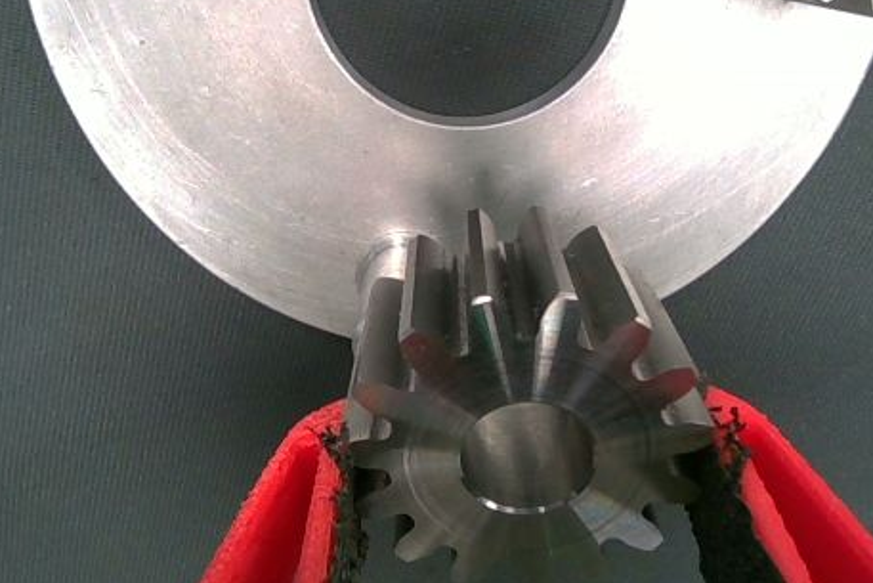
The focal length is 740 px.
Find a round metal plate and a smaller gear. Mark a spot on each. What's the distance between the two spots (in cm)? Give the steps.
Round metal plate: pixel (209, 90), depth ≈ 11.8 cm
Smaller gear: pixel (528, 406), depth ≈ 8.1 cm
Difference across the image ≈ 6.3 cm
Depth difference = 11.8 - 8.1 = 3.7 cm
Distance = √(difference across the image² + depth difference²) = √(6.3² + 3.7²) = 7.3 cm
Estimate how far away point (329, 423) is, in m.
0.085
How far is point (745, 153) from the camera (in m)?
0.126
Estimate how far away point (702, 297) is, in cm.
14.4
